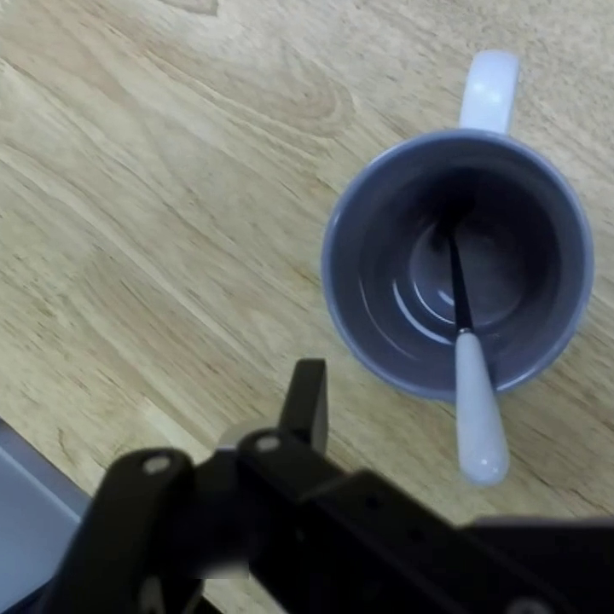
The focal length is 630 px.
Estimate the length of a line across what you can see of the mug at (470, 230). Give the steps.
Real span ~ 8.2 cm
Opposite edges: (325, 294), (572, 187)
Span in the image = sqrt((572 - 325)**2 + (294 - 187)**2) = 269 px
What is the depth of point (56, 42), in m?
0.351
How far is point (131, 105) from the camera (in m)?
0.345
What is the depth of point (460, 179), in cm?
23.8
